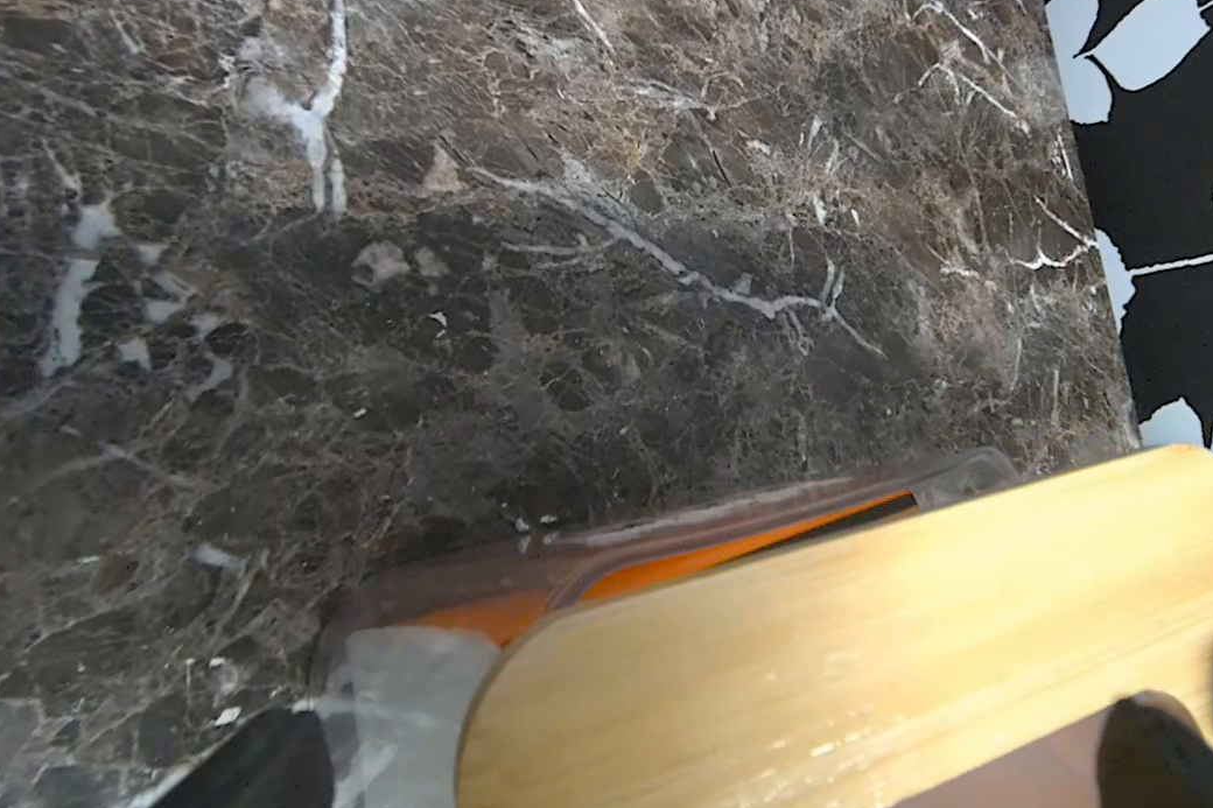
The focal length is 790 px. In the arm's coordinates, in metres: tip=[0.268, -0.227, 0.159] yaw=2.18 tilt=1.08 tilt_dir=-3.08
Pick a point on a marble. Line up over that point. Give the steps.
Marble: pixel (341, 117)
Where the gripper would land: (583, 726)
Gap right in the picture ≈ -0.016 m
Gap up in the picture ≈ 0.144 m
Picture right, in the arm's axes = (cos(yaw), sin(yaw)) = (cos(2.18), sin(2.18)) = (-0.572, 0.820)
Picture up, in the arm's axes = (-sin(yaw), cos(yaw)) = (-0.820, -0.572)
Move = gap right × picture right + gap up × picture up = -0.016 × (-0.572, 0.820) + 0.144 × (-0.820, -0.572) = (-0.109, -0.095) m
Target = tip + move = (0.268, -0.227) + (-0.109, -0.095) = (0.159, -0.322) m
Length of the move = √((-0.109)² + (-0.095)²) = 0.145 m
Lined up before moving (within 0.02 m)? 0.145 ≥ 0.02, so no
